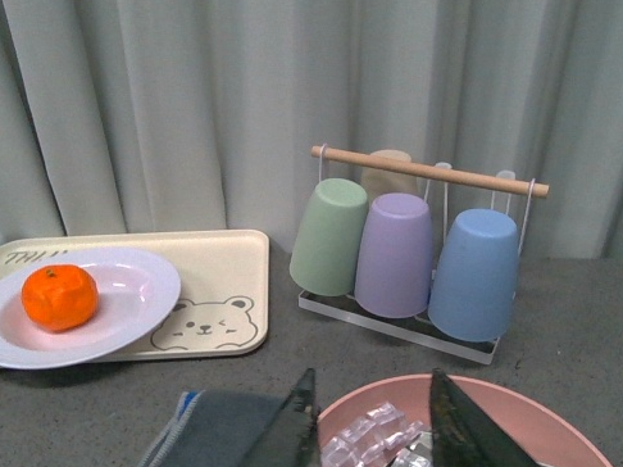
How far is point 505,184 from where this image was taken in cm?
49.2

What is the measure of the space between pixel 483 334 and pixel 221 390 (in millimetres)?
248

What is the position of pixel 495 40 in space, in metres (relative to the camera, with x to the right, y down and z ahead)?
(0.222, -0.233, 0.626)

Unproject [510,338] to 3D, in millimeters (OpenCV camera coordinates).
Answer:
(221, 116, 555)

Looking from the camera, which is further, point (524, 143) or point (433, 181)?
point (524, 143)

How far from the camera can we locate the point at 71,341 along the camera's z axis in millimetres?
548

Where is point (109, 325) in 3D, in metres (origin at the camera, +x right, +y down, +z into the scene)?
(-0.229, 0.104, 0.575)

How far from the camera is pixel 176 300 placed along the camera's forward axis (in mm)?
574

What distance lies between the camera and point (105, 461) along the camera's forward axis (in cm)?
41.7

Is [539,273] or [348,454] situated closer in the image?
[348,454]

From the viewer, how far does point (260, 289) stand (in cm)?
63.9

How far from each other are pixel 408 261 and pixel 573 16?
392mm

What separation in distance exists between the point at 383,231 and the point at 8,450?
0.380 m

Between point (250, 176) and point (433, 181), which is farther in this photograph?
point (250, 176)

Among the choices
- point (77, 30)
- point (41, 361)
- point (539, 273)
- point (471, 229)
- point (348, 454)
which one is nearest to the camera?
point (348, 454)

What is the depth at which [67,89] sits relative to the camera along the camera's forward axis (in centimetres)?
62.4

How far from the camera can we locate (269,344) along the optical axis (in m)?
0.552

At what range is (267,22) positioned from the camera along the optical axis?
0.599 meters

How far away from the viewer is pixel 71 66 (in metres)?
0.616

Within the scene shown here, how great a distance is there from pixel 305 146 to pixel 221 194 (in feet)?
0.512

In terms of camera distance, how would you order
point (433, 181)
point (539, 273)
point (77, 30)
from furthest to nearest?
point (539, 273) > point (77, 30) > point (433, 181)

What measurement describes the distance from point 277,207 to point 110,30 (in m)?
0.295

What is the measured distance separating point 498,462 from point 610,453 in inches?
17.42
